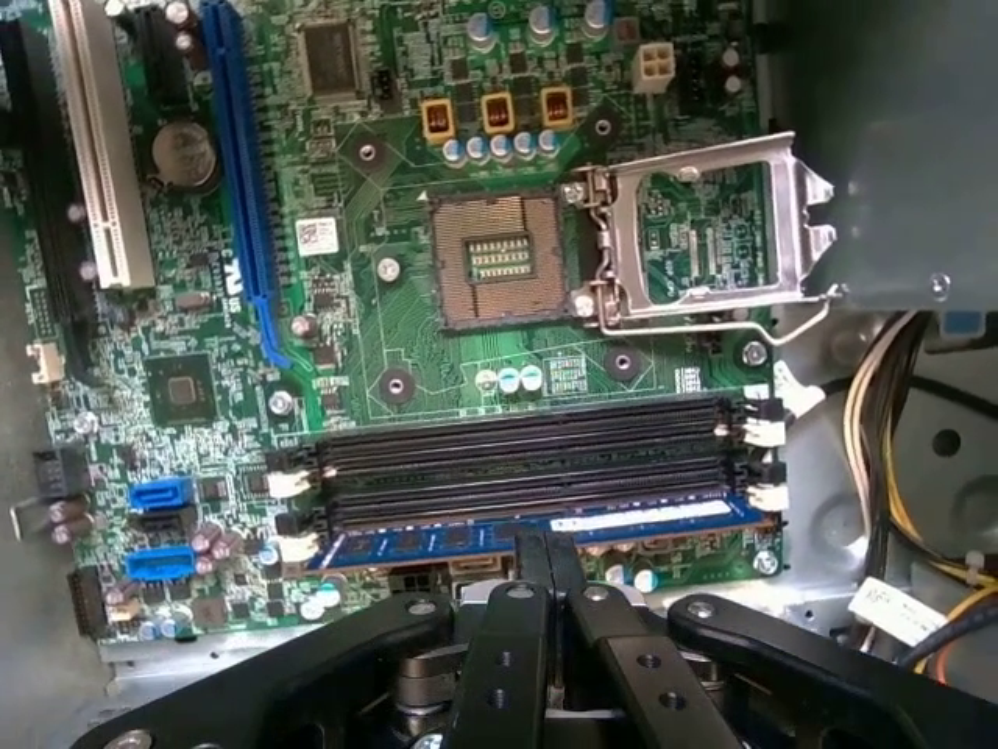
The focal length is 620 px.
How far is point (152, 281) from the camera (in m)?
0.20
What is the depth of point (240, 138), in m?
0.19
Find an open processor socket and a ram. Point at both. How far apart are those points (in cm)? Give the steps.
Open processor socket: at (491, 259), depth ≈ 19.9 cm
Ram: at (421, 546), depth ≈ 19.1 cm
Difference across the image ≈ 9.3 cm
Depth difference = 19.9 - 19.1 = 0.8 cm
Distance = √(difference across the image² + depth difference²) = √(9.3² + 0.8²) = 9.3 cm
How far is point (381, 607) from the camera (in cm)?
11.0
